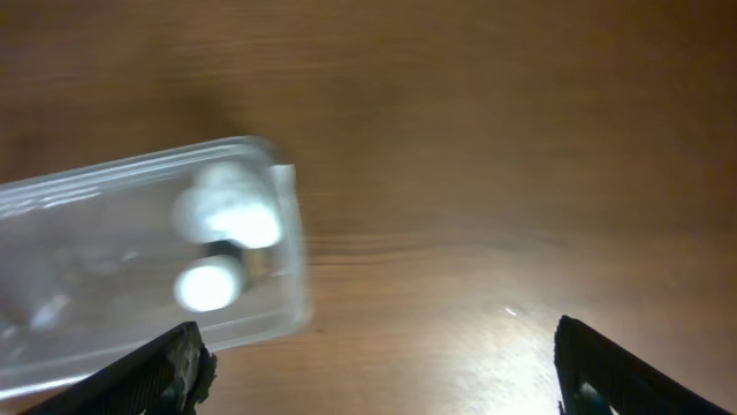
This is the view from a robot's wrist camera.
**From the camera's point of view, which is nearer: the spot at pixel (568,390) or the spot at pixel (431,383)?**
The spot at pixel (568,390) is in front.

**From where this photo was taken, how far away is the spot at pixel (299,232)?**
It's 33.9 cm away.

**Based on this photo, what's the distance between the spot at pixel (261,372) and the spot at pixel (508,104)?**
Estimated: 33.8 cm.

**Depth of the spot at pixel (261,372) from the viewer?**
35.5 cm.

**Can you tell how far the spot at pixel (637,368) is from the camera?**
It's roughly 6.5 cm from the lens.

